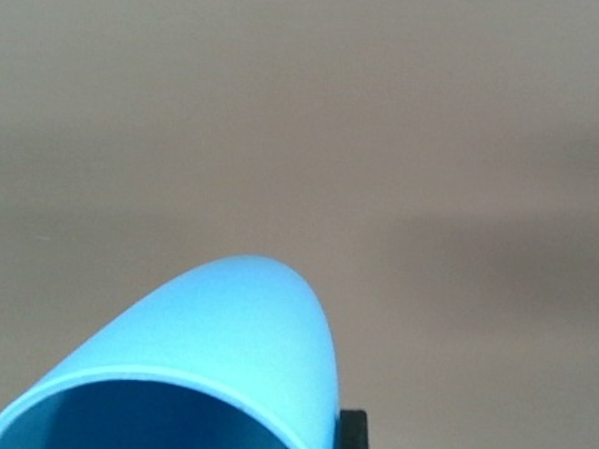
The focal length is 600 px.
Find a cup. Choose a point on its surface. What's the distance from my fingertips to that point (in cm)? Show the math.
Where the fingertips would meet: at (337, 446), depth: about 16.4 cm
Cup: at (188, 352), depth: about 12.3 cm
Ahead = object depth - fingertip depth = 12.3 - 16.4 = -4.1 cm
Right of the fingertips: about -2.8 cm
Down from the fingertips: about -3.4 cm
Straight-line distance = sqrt(ahead^2 + right^2 + down^2) = sqrt((-4.1)^2 + (-2.8)^2 + (-3.4)^2) = 6.0 cm
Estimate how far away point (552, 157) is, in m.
0.394
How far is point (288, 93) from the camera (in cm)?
38.6
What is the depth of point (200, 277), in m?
0.181
